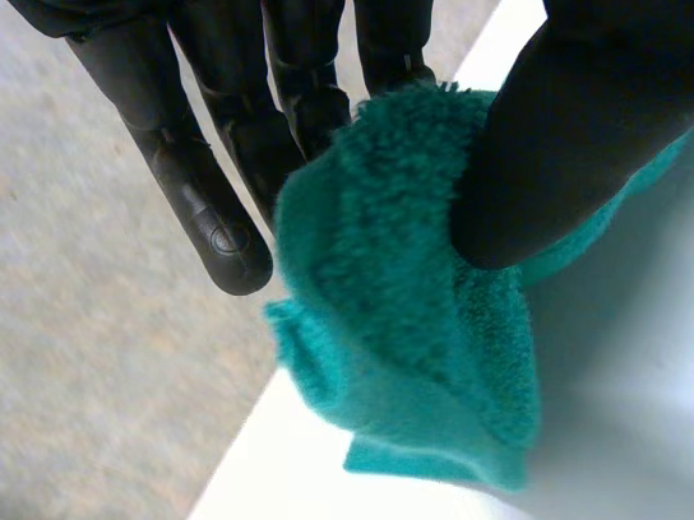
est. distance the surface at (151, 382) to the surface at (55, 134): 31.7 cm
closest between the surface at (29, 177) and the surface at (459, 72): The surface at (29, 177)
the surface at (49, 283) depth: 59.8 cm
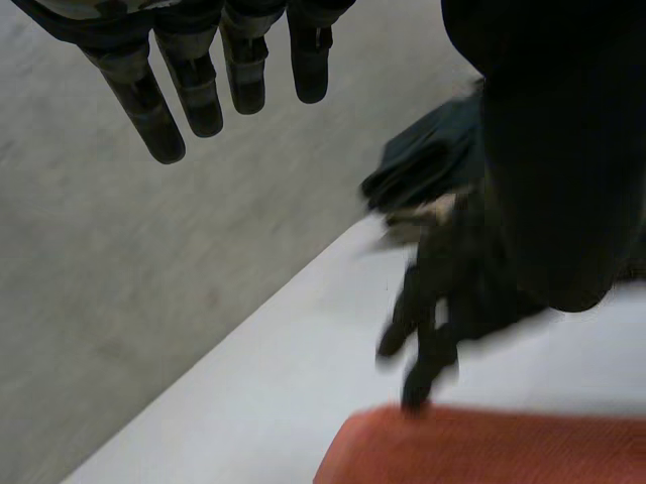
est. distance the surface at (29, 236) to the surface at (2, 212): 4.4 cm
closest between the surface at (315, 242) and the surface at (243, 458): The surface at (243, 458)
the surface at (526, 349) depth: 33.6 cm
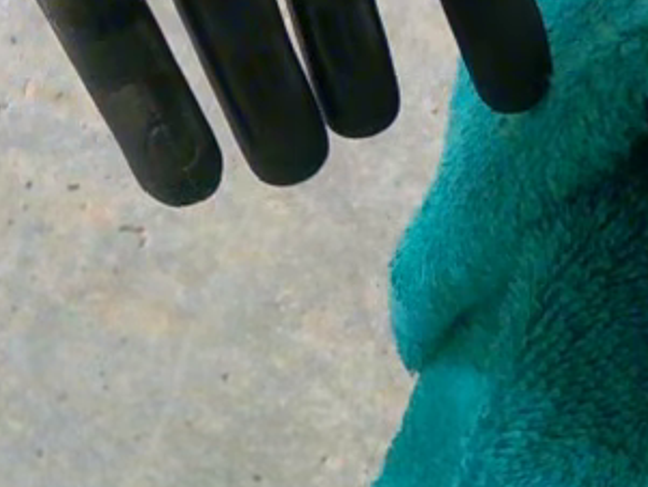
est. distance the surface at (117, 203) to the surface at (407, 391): 17.1 cm
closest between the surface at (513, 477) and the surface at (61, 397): The surface at (513, 477)
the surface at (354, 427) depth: 42.0 cm
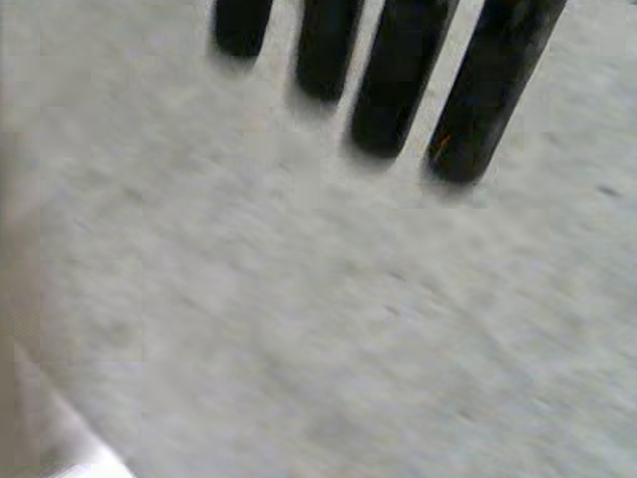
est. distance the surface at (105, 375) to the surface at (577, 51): 47.2 cm
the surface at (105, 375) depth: 53.9 cm
